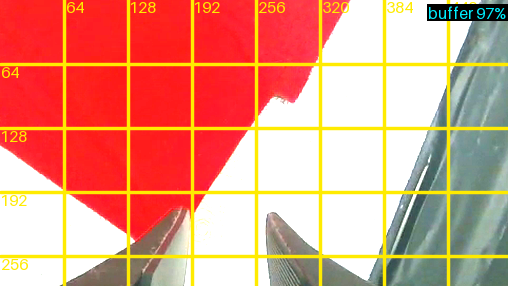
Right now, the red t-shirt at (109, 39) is 13.9cm from the gripper tips.
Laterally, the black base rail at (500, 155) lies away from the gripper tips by 18.6cm to the right.
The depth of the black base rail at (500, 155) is 27.9cm.
